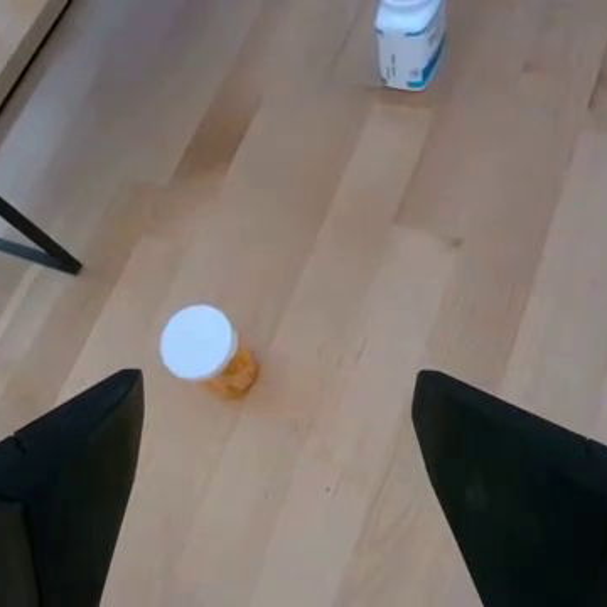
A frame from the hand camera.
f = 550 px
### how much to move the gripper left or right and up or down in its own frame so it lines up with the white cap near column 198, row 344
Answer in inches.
left 1.1 inches, down 2.8 inches

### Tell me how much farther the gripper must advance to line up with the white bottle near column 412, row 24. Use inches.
12.1 inches

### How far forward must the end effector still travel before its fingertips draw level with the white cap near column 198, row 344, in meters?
0.193 meters

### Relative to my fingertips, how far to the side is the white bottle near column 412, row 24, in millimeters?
right 112 millimeters

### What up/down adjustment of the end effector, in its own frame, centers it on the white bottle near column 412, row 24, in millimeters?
up 110 millimeters

